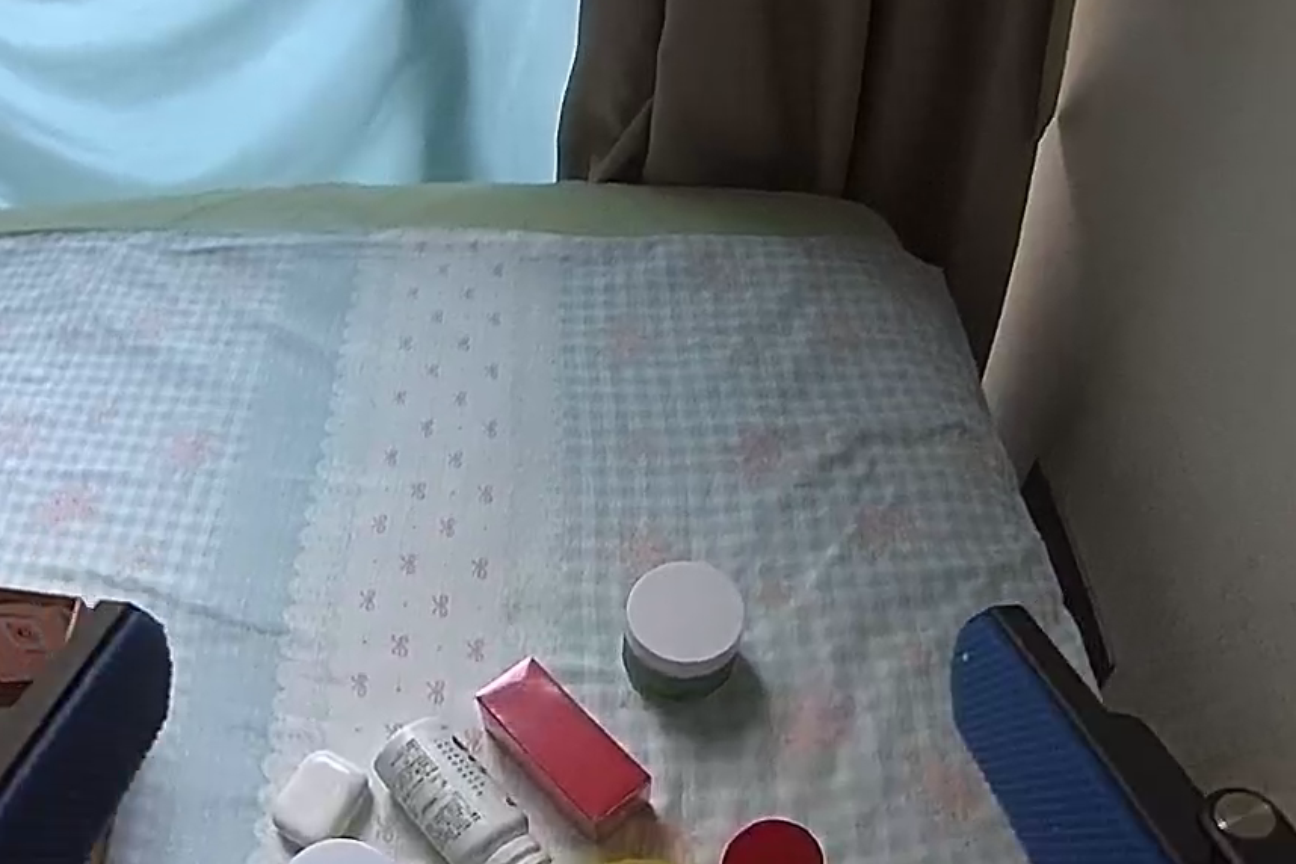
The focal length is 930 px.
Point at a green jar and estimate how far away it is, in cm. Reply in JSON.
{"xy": [683, 629], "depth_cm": 46.7}
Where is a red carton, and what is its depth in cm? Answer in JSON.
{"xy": [562, 745], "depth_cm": 43.2}
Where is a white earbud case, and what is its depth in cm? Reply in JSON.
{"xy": [320, 798], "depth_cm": 43.3}
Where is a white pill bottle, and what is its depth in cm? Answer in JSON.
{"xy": [456, 802], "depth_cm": 40.9}
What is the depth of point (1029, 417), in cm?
82.4
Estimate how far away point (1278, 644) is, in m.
0.43
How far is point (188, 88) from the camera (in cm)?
100.3
